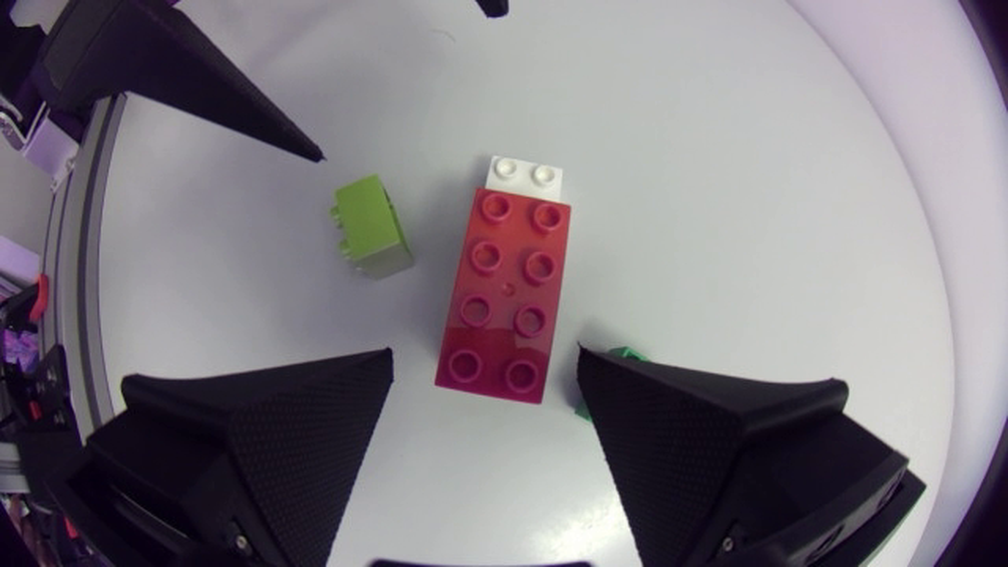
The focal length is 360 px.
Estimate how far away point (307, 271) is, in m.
0.153
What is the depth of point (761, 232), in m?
0.166
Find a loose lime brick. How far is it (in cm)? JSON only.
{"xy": [370, 229], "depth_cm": 12.6}
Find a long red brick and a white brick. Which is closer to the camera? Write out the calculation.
Long red brick: pixel (507, 292), depth ≈ 11.2 cm
White brick: pixel (525, 170), depth ≈ 14.8 cm
Depths: 11.2 < 14.8
Closer: long red brick
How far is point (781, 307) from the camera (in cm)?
15.4
